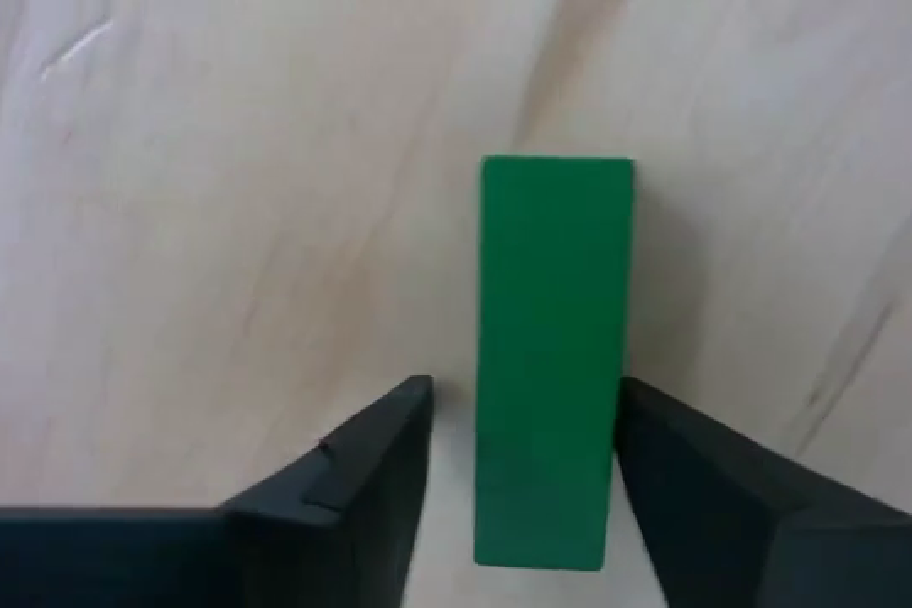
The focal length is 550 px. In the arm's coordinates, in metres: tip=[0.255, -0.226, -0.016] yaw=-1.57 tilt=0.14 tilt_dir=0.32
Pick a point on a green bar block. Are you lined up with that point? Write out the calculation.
Green bar block: at (554, 200)
Where the gripper would land: (532, 404)
Offset right in the picture ~ 0.002 m
Offset up in the picture ~ 0.040 m
Picture right, in the arm's axes = (cos(yaw), sin(yaw)) = (cos(-1.57), sin(-1.57)) = (0.001, -1.000)
Picture up, in the arm's axes = (-sin(yaw), cos(yaw)) = (1.000, 0.001)
Move = offset right * picture right + offset up * picture up = 0.002 * (0.001, -1.000) + 0.040 * (1.000, 0.001) = (0.040, -0.002) m
Target = tip + move = (0.255, -0.226) + (0.040, -0.002) = (0.295, -0.228) m
Distance to move = sqrt(0.040**2 + (-0.002)**2) = 0.040 m
Lined up (within 0.02 m)? 0.040 >= 0.02, so no
